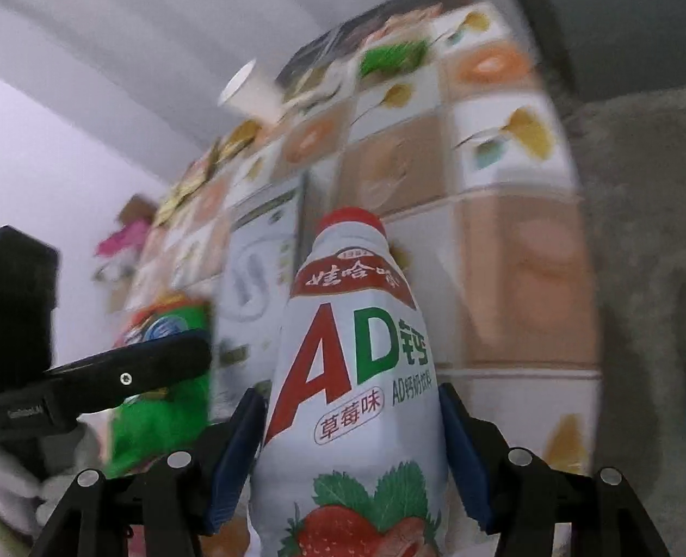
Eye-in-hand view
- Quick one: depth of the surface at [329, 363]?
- Around 8.3cm.
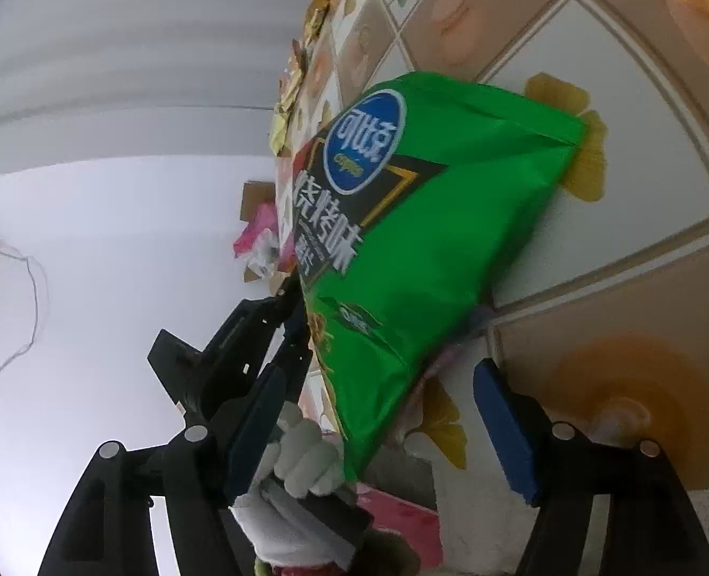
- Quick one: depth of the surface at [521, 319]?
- Around 11.3cm.
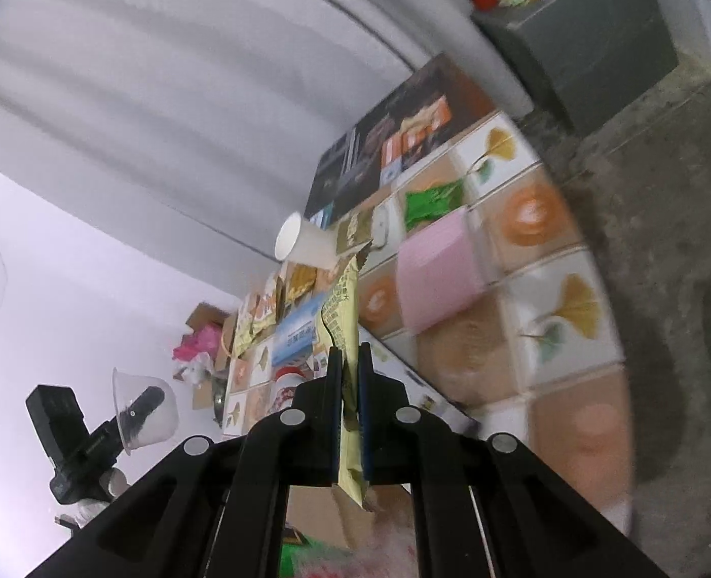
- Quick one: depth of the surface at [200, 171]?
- Around 107.3cm.
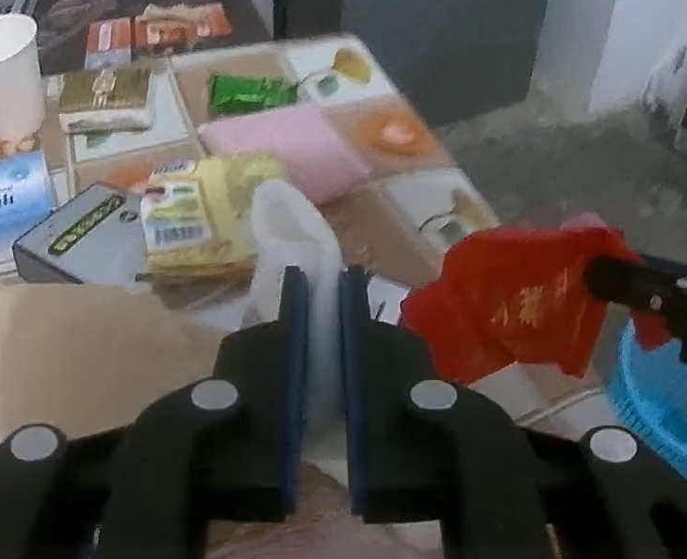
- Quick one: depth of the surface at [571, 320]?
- Around 22.3cm.
